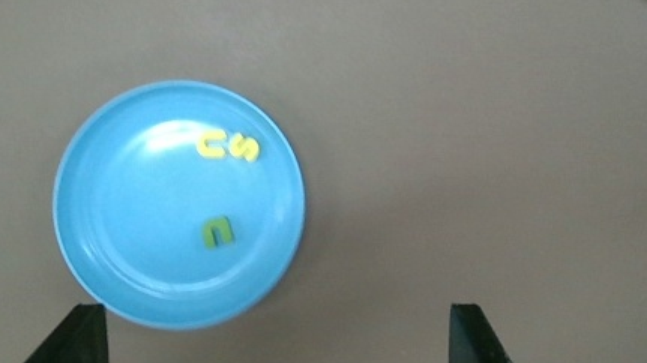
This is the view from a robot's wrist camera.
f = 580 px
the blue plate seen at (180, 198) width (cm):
19.7
